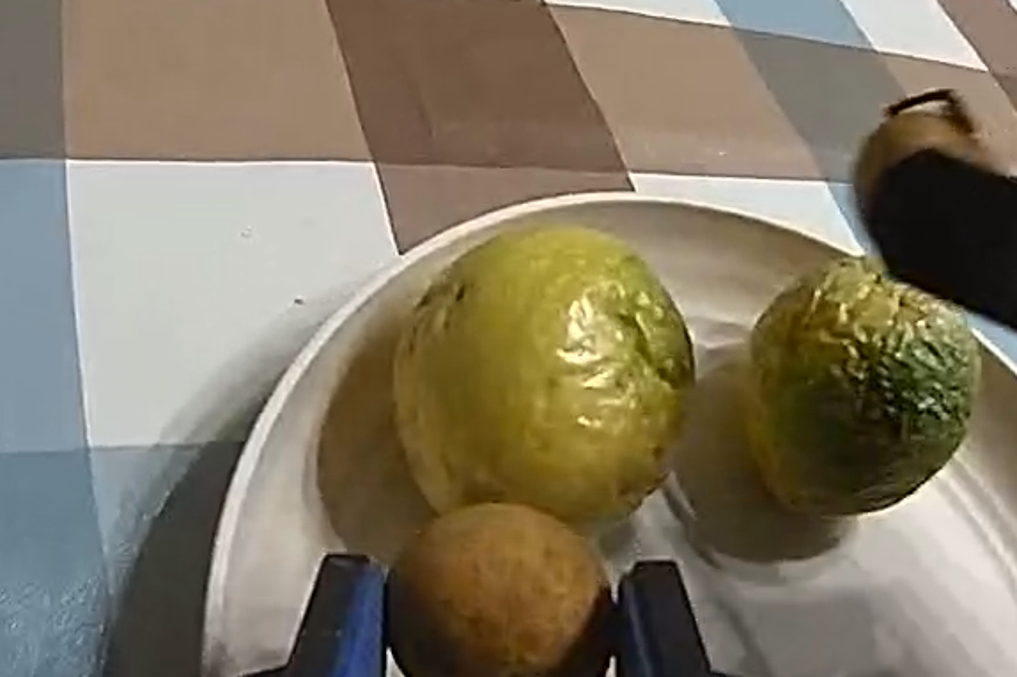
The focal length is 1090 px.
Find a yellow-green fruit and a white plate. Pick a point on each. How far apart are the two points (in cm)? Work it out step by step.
Yellow-green fruit: at (543, 373), depth ≈ 15.1 cm
White plate: at (975, 645), depth ≈ 20.3 cm
Difference across the image ≈ 11.1 cm
Depth difference = 20.3 - 15.1 = 5.2 cm
Straight-line distance = √(difference across the image² + depth difference²) = √(11.1² + 5.2²) = 12.3 cm
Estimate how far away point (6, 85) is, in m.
0.207
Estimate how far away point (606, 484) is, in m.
0.154
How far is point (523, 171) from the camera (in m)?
0.247
